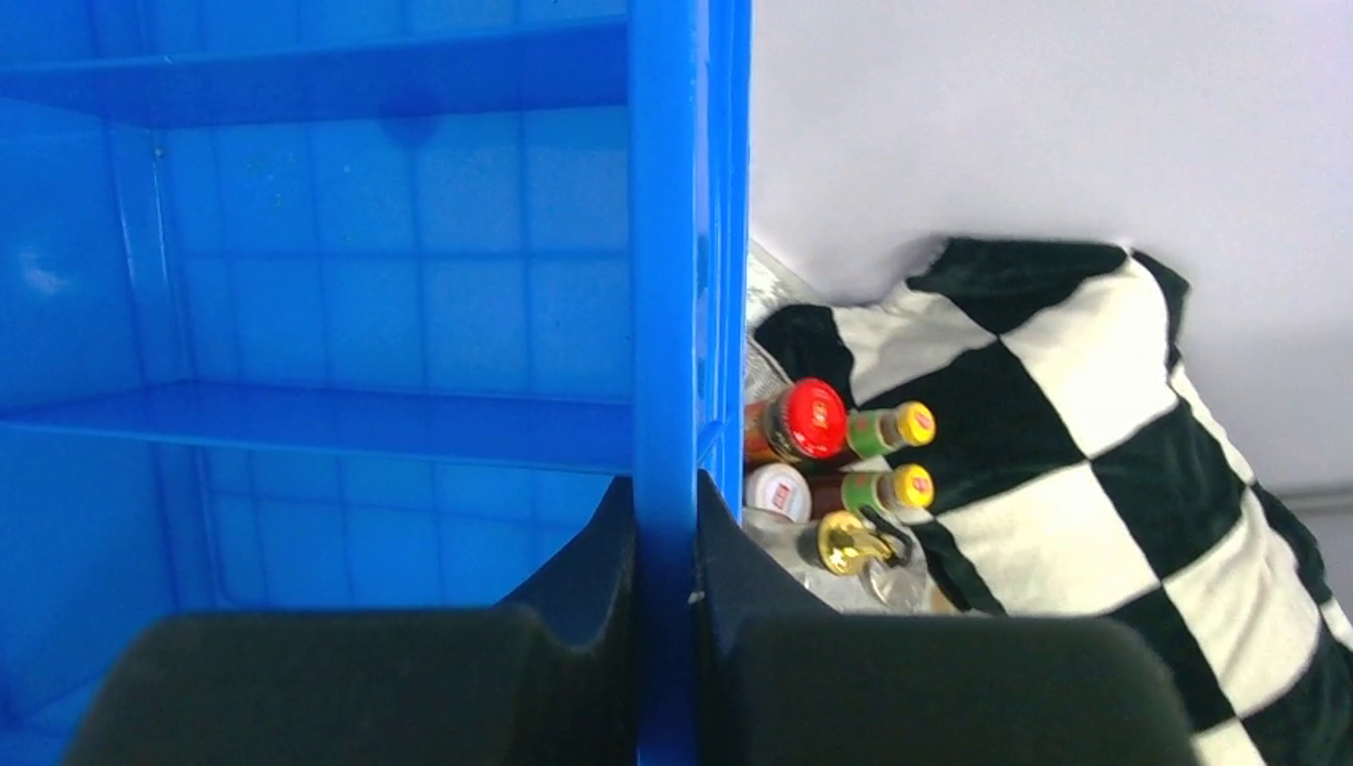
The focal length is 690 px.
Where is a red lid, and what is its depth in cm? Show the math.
Position in the image: (814, 410)
Edges: (816, 379), (816, 458)
Size in pixels = 458 - 379 = 79 px
Real size ≈ 6.7 cm
Distance = focal length × real size / size in pixels = 690 × 6.7 / 79 = 58.5 cm
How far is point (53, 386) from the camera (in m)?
0.183
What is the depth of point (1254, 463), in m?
0.837
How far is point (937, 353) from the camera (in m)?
0.716
